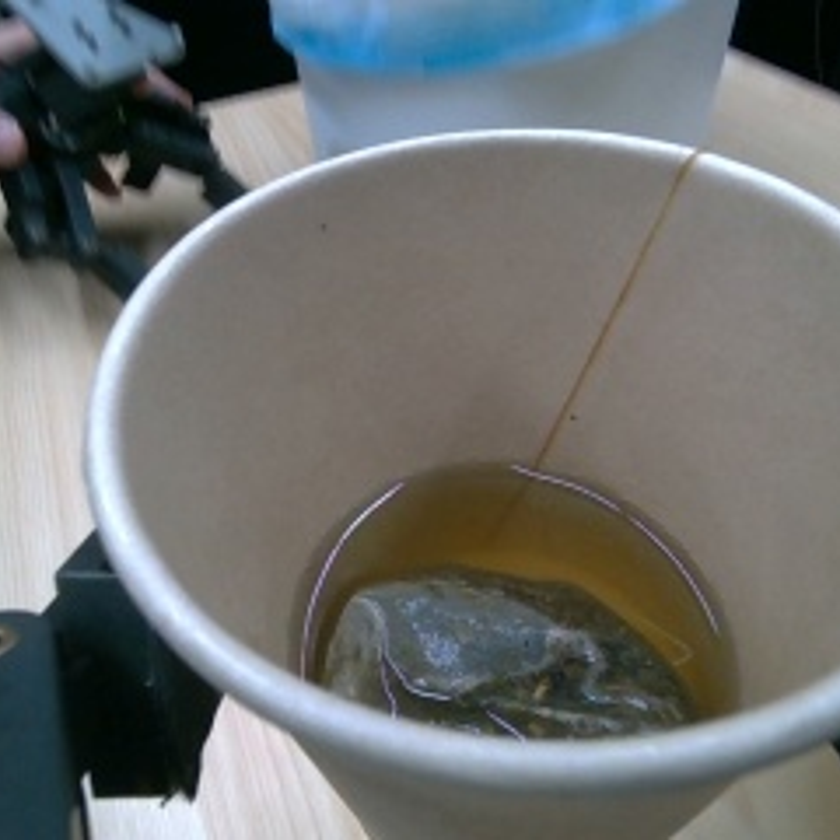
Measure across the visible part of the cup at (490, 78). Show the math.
Actual span: about 18.3 cm
Edge pixels: (302, 78), (715, 78)
Span in the image = 715 - 302 = 413 px
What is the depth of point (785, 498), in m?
0.09
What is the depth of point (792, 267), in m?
0.09
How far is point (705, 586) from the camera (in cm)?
12.5
